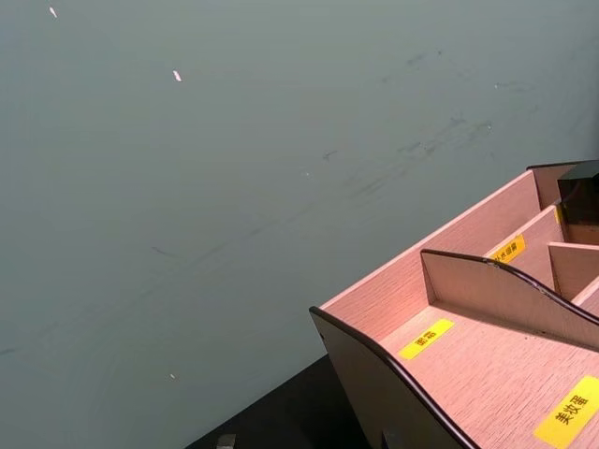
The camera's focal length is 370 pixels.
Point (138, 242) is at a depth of 36.9 cm.
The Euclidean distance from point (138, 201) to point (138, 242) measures 4.1 cm.
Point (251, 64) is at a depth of 38.3 cm.
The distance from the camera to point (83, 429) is 37.4 cm.
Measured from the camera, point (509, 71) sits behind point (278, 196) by 8.5 cm.
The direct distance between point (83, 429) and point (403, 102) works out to 50.5 cm.
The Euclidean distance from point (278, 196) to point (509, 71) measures 36.5 cm.
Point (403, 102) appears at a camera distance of 44.8 cm.
